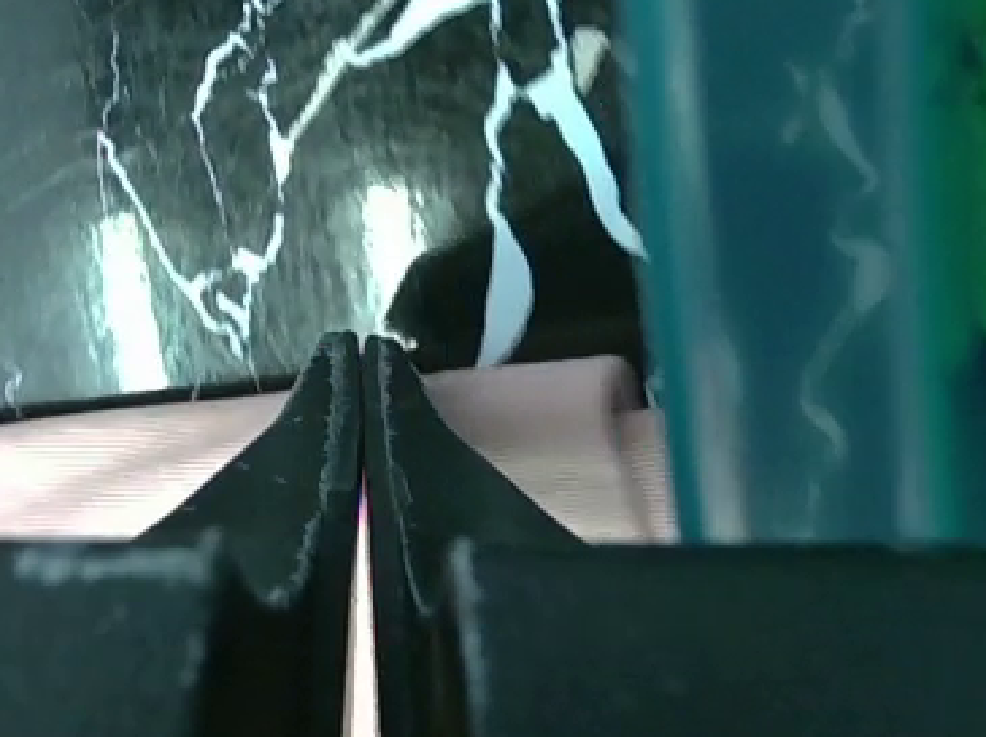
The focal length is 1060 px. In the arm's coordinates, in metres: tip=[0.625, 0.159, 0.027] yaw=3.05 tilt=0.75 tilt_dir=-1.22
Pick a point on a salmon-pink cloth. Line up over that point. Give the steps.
Salmon-pink cloth: at (101, 471)
Going straight down, the gripper lands at: (392, 336)
Error right in the picture: about -0.052 m
Error up in the picture: about -0.029 m
Picture right, in the arm's axes = (cos(yaw), sin(yaw)) = (cos(3.05), sin(3.05)) = (-0.996, 0.091)
Picture up, in the arm's axes = (-sin(yaw), cos(yaw)) = (-0.091, -0.996)
Move = error right * picture right + error up * picture up = -0.052 * (-0.996, 0.091) + (-0.029) * (-0.091, -0.996) = (0.054, 0.024) m
New position = tip + move = (0.625, 0.159) + (0.054, 0.024) = (0.679, 0.183) m
Length of the move = sqrt(0.054^2 + 0.024^2) = 0.059 m
Lined up to begin with (within 0.02 m)? 0.059 >= 0.02, so no
